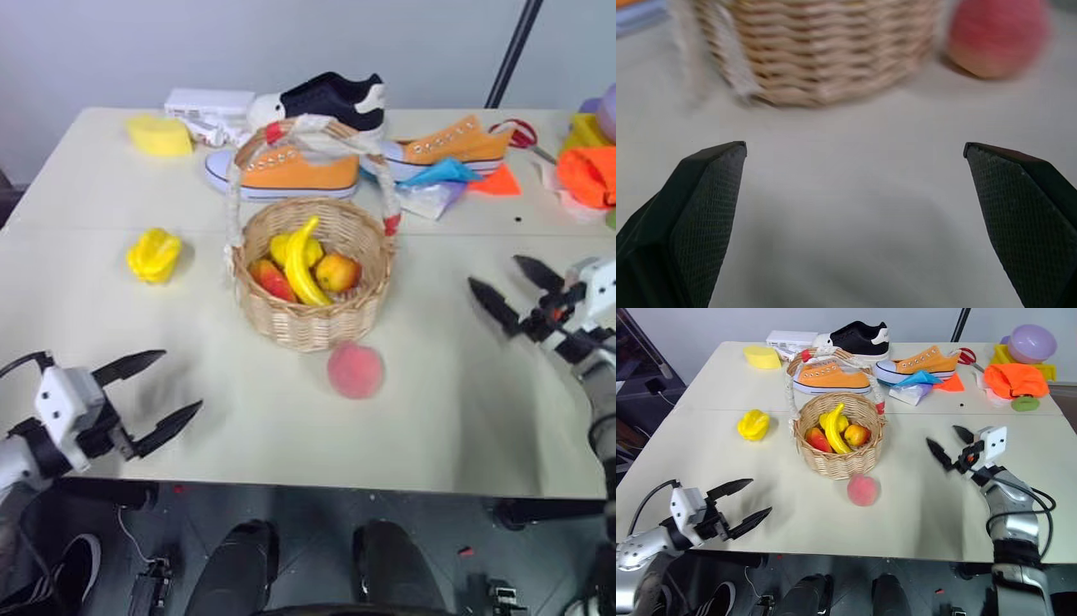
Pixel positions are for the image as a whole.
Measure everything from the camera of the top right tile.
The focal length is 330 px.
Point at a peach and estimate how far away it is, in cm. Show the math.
Position in the image: (999, 27)
Edges: (956, 5), (1043, 49)
Size in the image = sqrt((1043 - 956)**2 + (49 - 5)**2) = 97 px
Real size ~ 6.6 cm
Distance from the camera = focal length * real size / size in the image = 330 * 6.6 / 97 = 22.5 cm
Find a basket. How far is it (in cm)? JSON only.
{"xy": [826, 20], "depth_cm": 18.7}
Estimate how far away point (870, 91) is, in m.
0.228
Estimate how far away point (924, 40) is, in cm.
23.6
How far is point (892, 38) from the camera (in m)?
0.210
